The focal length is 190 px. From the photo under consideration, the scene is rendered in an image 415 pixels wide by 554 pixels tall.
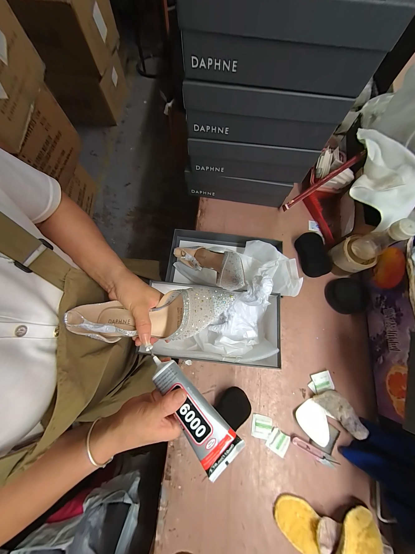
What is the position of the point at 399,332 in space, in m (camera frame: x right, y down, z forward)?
(0.406, 0.118, 0.395)

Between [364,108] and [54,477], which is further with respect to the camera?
[364,108]

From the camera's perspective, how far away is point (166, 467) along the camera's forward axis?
1.295 ft

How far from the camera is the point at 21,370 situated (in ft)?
0.64

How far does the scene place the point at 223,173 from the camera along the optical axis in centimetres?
49.7

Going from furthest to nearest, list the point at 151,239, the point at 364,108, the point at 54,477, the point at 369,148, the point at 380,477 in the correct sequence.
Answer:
the point at 151,239
the point at 364,108
the point at 369,148
the point at 380,477
the point at 54,477

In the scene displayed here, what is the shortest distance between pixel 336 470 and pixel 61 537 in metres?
0.62

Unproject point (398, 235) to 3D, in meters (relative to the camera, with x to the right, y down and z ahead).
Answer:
(0.386, -0.084, 0.378)

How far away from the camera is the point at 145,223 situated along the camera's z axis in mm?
1333

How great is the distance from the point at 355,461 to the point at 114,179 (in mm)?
1812

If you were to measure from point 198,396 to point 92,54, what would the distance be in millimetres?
1867

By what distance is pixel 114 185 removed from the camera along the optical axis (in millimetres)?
1384

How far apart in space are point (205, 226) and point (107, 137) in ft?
5.04

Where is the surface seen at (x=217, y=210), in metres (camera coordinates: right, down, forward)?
(0.031, -0.204, 0.575)

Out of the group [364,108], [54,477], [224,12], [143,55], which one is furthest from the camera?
[143,55]

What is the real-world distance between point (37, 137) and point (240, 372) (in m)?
1.25

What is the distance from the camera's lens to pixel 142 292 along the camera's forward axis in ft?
0.97

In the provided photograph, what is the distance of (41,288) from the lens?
0.718 ft

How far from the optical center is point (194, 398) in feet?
0.82

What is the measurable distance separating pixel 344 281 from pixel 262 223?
27.7 centimetres

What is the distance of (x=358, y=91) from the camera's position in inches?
12.32

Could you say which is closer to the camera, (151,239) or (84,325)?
(84,325)
